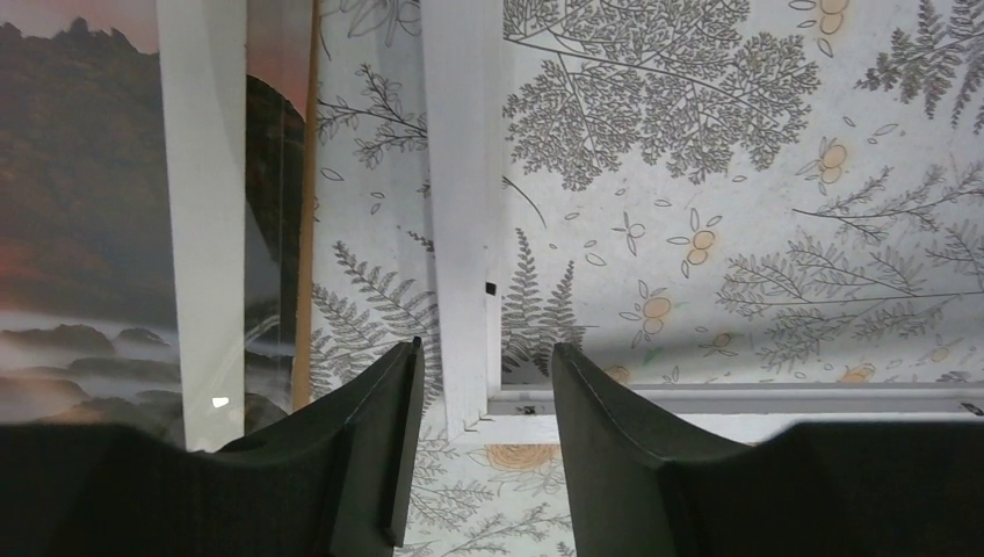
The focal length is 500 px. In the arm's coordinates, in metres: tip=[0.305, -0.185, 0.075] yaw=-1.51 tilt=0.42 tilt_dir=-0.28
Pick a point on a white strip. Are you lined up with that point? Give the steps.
White strip: at (200, 23)
Going straight down, the gripper lands at: (469, 270)
Gap right in the image ≈ -0.081 m
Gap up in the image ≈ 0.086 m
Image right, in the arm's axes = (cos(yaw), sin(yaw)) = (cos(-1.51), sin(-1.51)) = (0.061, -0.998)
Image up, in the arm's axes = (-sin(yaw), cos(yaw)) = (0.998, 0.061)
Move = gap right × image right + gap up × image up = -0.081 × (0.061, -0.998) + 0.086 × (0.998, 0.061) = (0.081, 0.086) m
New position = tip + move = (0.305, -0.185) + (0.081, 0.086) = (0.386, -0.099) m
Length of the move = √(0.081² + 0.086²) = 0.118 m
Lined up (within 0.02 m)? 0.118 ≥ 0.02, so no
